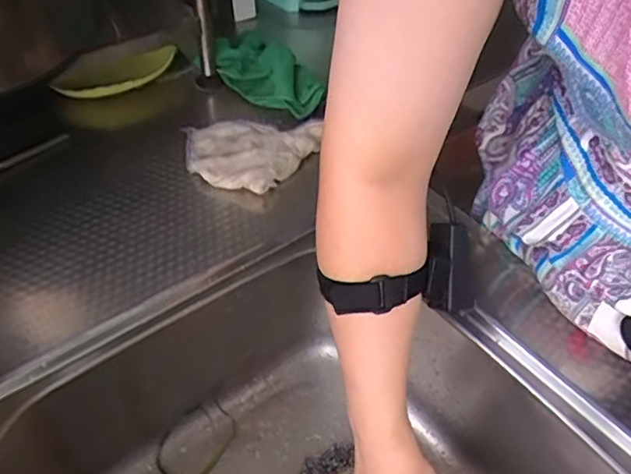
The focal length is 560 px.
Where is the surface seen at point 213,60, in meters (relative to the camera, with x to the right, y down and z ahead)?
(-0.137, -0.236, 0.746)

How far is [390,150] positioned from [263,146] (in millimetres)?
298

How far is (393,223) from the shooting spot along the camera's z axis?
0.380 m

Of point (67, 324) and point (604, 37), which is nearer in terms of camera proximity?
point (604, 37)

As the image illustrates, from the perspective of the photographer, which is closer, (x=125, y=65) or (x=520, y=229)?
(x=520, y=229)

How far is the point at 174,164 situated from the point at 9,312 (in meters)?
0.235

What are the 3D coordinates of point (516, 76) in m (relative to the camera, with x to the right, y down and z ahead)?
(0.181, -0.144, 0.501)

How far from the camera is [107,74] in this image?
0.668 meters

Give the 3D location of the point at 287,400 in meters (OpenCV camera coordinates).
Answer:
(-0.031, 0.185, 0.632)

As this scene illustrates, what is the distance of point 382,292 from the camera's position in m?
0.392

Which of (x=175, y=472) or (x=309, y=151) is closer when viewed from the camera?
(x=175, y=472)

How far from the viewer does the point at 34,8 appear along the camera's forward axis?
0.564 metres

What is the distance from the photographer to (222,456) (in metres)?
0.595

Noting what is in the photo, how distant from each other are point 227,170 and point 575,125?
34.8 cm

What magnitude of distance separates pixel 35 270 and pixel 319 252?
28.8cm

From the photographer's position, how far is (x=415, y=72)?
1.037ft

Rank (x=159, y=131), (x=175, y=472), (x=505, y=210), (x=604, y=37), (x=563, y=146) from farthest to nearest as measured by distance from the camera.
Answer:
(x=159, y=131)
(x=175, y=472)
(x=505, y=210)
(x=563, y=146)
(x=604, y=37)

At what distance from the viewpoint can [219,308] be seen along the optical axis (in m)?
0.527

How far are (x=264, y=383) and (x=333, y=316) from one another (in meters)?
0.260

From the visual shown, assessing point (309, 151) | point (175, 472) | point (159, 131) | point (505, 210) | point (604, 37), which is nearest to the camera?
point (604, 37)

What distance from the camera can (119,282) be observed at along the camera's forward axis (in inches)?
20.12

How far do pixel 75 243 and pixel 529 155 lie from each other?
423 millimetres

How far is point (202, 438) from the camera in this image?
600mm
